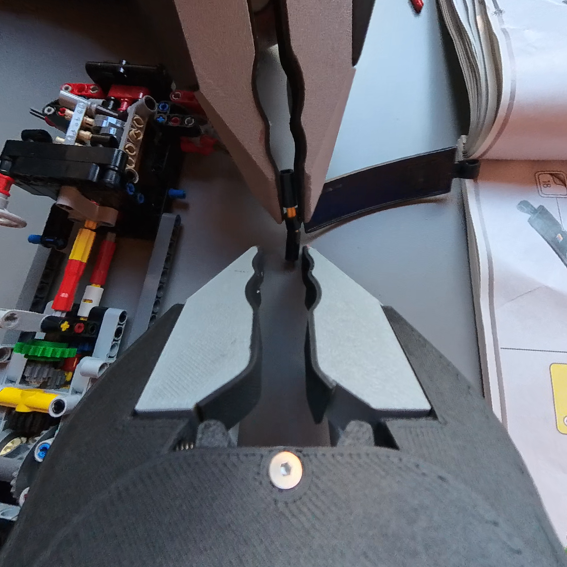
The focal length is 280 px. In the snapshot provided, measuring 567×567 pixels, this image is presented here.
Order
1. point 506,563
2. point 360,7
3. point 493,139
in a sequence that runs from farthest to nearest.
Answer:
point 493,139
point 360,7
point 506,563

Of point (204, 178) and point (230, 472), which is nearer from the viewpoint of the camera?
point (230, 472)

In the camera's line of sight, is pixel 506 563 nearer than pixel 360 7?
Yes

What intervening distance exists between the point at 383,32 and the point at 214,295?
21.5 cm

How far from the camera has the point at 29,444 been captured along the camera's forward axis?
127 mm

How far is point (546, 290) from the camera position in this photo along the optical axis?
137 millimetres

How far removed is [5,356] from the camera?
0.130m

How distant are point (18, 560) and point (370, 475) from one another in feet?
0.185

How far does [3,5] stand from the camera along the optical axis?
211mm

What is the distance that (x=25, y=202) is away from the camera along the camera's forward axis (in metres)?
0.171

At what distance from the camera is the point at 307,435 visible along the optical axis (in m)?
0.135

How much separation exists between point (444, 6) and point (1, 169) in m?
0.268

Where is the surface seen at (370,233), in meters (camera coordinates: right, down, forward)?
(0.048, -0.028, 0.155)

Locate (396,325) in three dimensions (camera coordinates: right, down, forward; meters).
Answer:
(0.035, 0.013, 0.087)

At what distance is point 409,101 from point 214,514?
8.50 inches

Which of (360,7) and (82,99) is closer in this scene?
(360,7)

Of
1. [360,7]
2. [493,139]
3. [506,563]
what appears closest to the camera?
[506,563]

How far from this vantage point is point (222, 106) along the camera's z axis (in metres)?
0.108

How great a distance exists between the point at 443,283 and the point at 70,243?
202 millimetres

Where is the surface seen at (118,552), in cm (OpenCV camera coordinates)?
(-2.4, 3.9, 4.2)

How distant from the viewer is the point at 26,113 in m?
0.187

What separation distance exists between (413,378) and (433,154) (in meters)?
0.123

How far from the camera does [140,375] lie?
7.2 centimetres
